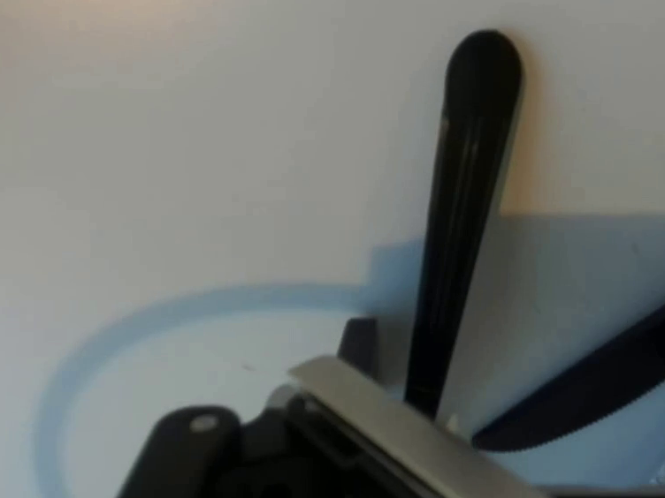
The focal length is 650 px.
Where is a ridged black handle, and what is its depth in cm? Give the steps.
Position in the image: (484, 68)
Edge pixels: (443, 386), (490, 30)
Span in the image = sqrt((490 - 443)**2 + (386 - 30)**2) = 359 px
True span ~ 7.9 cm
Depth = focal length * true span / span in the image = 650 * 7.9 / 359 = 14.3 cm
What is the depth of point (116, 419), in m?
0.16
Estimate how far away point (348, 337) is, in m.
0.14
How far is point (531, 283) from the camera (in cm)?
15.3
